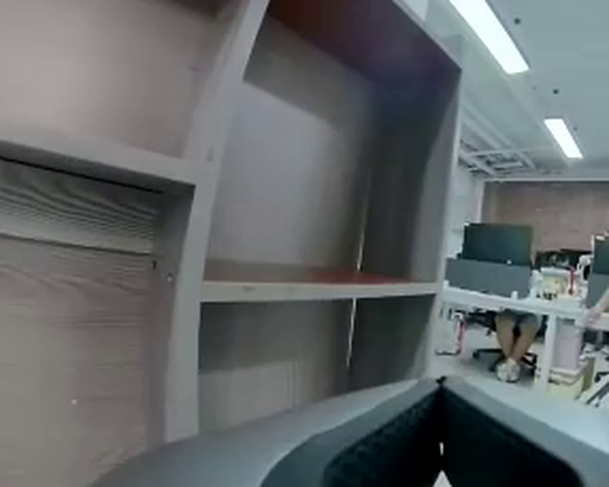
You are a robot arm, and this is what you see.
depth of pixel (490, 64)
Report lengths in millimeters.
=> 2303 mm
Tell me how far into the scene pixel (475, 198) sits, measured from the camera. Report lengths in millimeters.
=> 4300 mm
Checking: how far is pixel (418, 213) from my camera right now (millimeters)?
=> 361 mm
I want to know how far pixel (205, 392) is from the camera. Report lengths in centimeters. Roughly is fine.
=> 34 cm
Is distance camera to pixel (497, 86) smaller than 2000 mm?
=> nope
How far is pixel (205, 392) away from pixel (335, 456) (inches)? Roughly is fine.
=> 12 in
